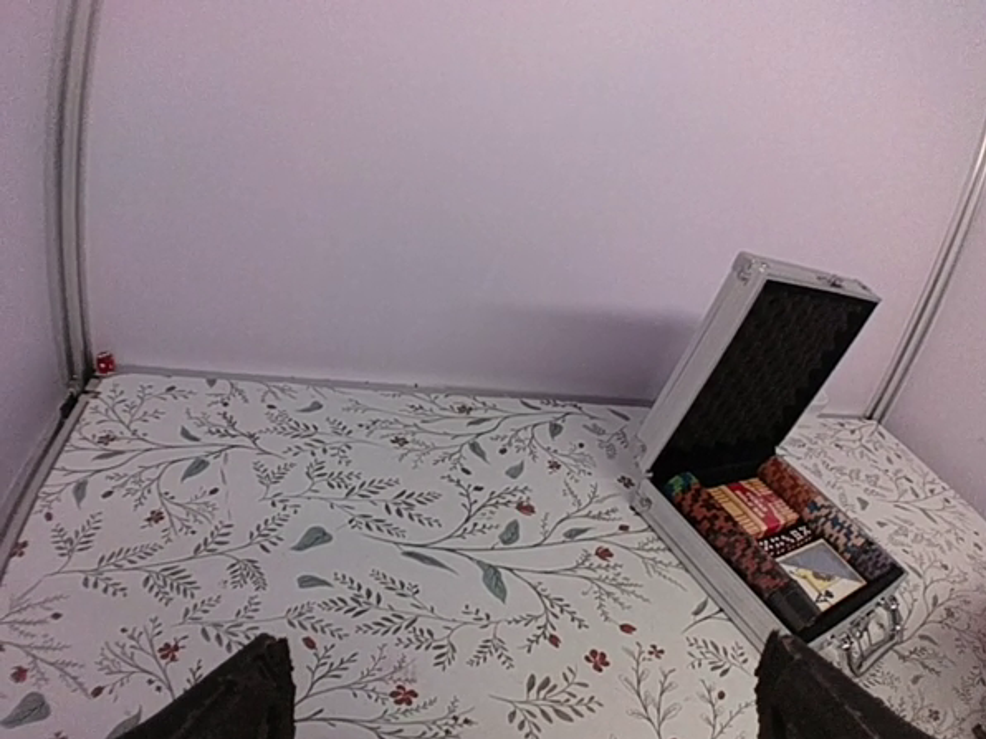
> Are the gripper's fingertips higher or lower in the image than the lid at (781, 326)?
Lower
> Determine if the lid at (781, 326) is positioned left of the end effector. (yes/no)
No
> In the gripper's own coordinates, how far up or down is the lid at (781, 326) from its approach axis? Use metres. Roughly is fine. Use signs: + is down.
0.05
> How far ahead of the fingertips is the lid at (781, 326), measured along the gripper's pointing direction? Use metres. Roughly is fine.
0.33
